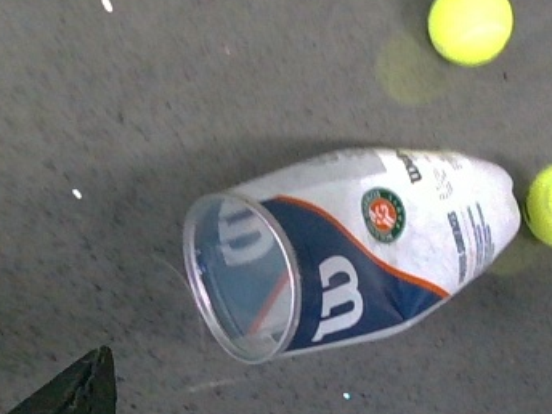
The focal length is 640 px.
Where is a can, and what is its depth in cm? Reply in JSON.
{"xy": [336, 249], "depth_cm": 28.0}
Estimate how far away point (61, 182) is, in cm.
29.3
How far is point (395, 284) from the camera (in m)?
0.300
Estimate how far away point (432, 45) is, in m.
0.555
